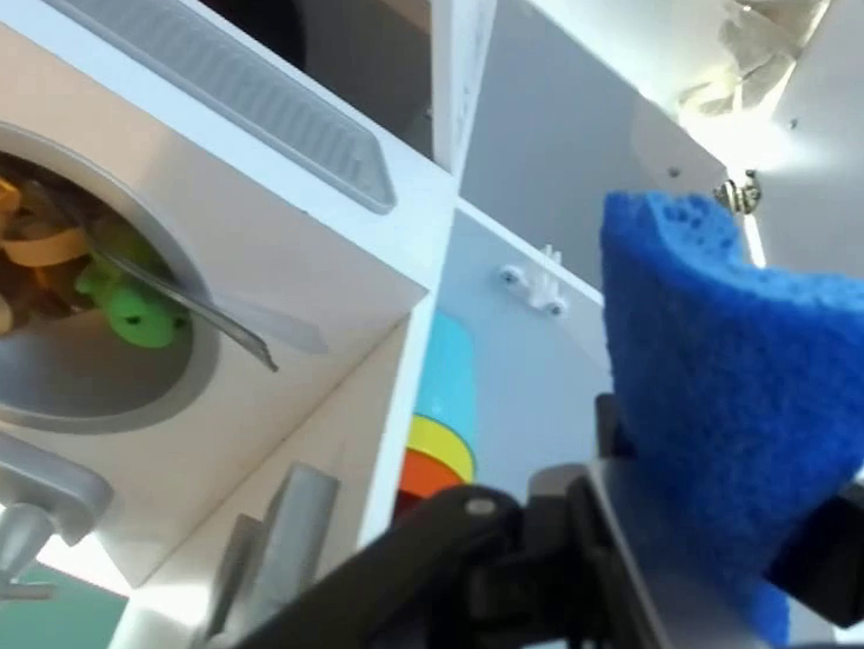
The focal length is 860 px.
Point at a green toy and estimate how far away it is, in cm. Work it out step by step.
Location: (148, 319)
Endpoints: (92, 243), (176, 338)
Size in pixels = sqrt((176 - 92)^2 + (338 - 243)^2) = 127 px
Physical size: about 4.9 cm
Depth = focal length * physical size / size in pixels = 860 * 4.9 / 127 = 33.2 cm
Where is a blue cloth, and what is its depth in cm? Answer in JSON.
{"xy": [782, 366], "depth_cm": 12.0}
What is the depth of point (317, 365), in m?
0.36
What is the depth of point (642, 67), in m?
0.70
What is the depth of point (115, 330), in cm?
35.2
